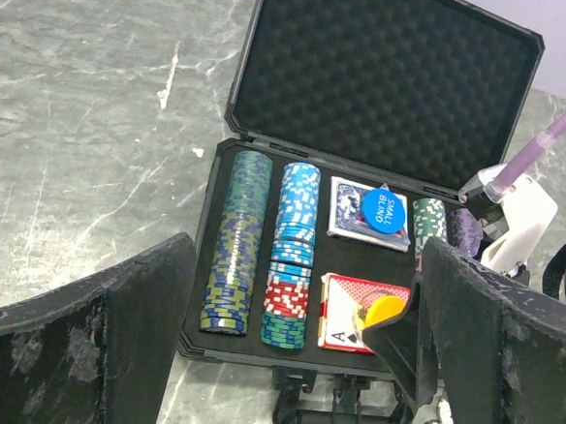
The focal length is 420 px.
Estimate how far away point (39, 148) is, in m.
0.40
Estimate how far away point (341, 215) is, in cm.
42.5
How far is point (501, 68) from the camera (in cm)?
49.7
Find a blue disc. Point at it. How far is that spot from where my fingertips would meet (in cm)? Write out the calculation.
Where the fingertips would meet: pixel (307, 243), depth ~ 14.9 cm
Blue disc: pixel (384, 211), depth ~ 43.0 cm
Ahead = object depth - fingertip depth = 43.0 - 14.9 = 28.1 cm
Right of the fingertips ~ 6.7 cm
Down from the fingertips ~ 0.0 cm
Total distance = sqrt(ahead**2 + right**2 + down**2) = sqrt(28.1**2 + 6.7**2 + 0.0**2) = 28.9 cm
